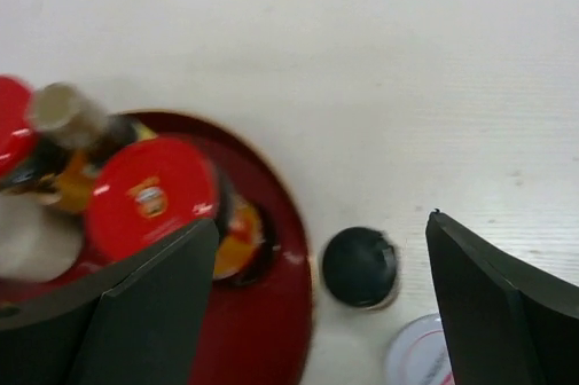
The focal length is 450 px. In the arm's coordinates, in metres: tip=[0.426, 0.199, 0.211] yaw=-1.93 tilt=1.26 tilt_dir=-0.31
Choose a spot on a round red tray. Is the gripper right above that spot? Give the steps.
Round red tray: pixel (258, 324)
Going straight down, the gripper lands at: (353, 269)
Error right in the image ≈ -0.082 m
Error up in the image ≈ -0.020 m
Image right, in the arm's axes = (cos(yaw), sin(yaw)) = (cos(-1.93), sin(-1.93)) = (-0.352, -0.936)
Image up, in the arm's axes = (-sin(yaw), cos(yaw)) = (0.936, -0.352)
Move = error right × image right + error up × image up = -0.082 × (-0.352, -0.936) + (-0.020) × (0.936, -0.352) = (0.010, 0.084) m
New position = tip + move = (0.426, 0.199) + (0.010, 0.084) = (0.436, 0.283) m
Length of the move = √(0.010² + 0.084²) = 0.085 m
Lined up (within 0.02 m)? 0.085 ≥ 0.02, so no
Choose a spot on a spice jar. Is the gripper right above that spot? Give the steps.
Spice jar: pixel (162, 183)
Going straight down, the gripper lands at: (353, 269)
Error right in the image ≈ -0.089 m
Error up in the image ≈ 0.038 m
Image right, in the arm's axes = (cos(yaw), sin(yaw)) = (cos(-1.93), sin(-1.93)) = (-0.352, -0.936)
Image up, in the arm's axes = (-sin(yaw), cos(yaw)) = (0.936, -0.352)
Move = error right × image right + error up × image up = -0.089 × (-0.352, -0.936) + 0.038 × (0.936, -0.352) = (0.067, 0.070) m
New position = tip + move = (0.426, 0.199) + (0.067, 0.070) = (0.493, 0.269) m
Length of the move = √(0.067² + 0.070²) = 0.097 m
Lined up (within 0.02 m)? 0.097 ≥ 0.02, so no
